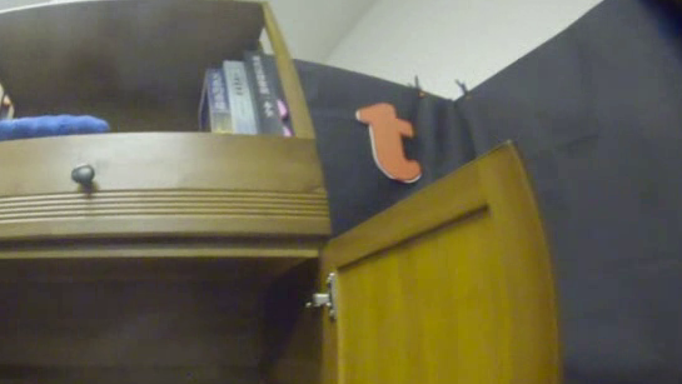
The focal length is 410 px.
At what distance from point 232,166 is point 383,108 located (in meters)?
0.911

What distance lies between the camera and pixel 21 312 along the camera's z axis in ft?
1.824

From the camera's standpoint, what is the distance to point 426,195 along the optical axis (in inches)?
12.60

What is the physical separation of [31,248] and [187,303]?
427 millimetres

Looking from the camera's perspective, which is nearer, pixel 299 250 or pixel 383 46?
pixel 299 250

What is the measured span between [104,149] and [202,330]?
474 mm

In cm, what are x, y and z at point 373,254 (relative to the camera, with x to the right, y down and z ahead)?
(3.2, 6.4, 37.9)

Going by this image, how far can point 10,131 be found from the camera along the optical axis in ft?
1.299

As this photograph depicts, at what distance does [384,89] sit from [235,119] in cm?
82.1

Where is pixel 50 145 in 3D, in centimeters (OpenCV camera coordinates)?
(-33.3, -8.5, 39.3)

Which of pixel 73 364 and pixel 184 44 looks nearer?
pixel 73 364

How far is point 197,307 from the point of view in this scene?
72.1cm

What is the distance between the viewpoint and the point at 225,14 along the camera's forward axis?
0.760 metres

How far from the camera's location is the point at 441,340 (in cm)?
27.9

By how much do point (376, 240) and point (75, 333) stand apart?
2.053ft

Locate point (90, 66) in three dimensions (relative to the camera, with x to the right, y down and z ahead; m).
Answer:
(-0.520, -0.370, 0.772)

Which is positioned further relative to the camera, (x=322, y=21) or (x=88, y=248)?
(x=322, y=21)

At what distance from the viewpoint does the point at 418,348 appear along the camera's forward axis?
298 mm

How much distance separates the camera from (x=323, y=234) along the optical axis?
0.468 meters

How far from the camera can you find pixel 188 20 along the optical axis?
74.8cm

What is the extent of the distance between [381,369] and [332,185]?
732 millimetres

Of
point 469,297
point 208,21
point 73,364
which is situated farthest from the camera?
point 208,21

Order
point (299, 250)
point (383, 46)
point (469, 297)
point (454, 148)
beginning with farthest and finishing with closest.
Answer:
point (383, 46) → point (454, 148) → point (299, 250) → point (469, 297)
